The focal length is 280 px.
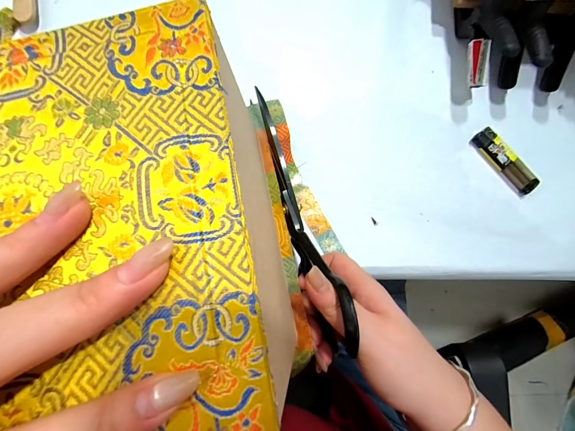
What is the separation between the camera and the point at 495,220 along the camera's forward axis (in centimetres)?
30.5

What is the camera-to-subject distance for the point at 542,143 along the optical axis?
1.000ft

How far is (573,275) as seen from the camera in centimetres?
30.7

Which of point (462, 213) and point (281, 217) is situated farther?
point (462, 213)

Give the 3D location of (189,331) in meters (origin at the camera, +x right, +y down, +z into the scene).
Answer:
(-0.034, 0.040, 0.097)

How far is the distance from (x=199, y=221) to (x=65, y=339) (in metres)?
0.05

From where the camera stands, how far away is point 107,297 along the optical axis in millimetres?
87

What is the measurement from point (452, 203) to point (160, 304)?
29.9 cm

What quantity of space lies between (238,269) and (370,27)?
32.8 centimetres

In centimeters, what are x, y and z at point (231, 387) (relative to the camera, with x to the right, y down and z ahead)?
(-1.9, 5.8, 9.5)

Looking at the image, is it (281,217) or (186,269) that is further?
(281,217)

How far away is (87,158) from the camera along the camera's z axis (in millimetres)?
113

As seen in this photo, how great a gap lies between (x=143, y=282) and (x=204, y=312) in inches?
0.89

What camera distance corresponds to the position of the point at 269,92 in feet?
0.98

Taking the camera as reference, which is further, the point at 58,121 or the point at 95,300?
the point at 58,121

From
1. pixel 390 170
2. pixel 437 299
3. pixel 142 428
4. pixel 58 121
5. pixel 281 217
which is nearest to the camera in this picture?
pixel 142 428

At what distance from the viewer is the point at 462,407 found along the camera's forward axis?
7.42 inches

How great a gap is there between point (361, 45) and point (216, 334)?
1.090 feet

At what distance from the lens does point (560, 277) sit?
0.31 m

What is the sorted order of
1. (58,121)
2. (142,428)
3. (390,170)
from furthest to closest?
(390,170), (58,121), (142,428)

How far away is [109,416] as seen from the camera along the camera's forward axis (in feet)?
0.27

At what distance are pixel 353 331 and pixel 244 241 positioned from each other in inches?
4.50

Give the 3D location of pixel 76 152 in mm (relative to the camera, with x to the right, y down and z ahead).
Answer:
(-86, -26, 114)
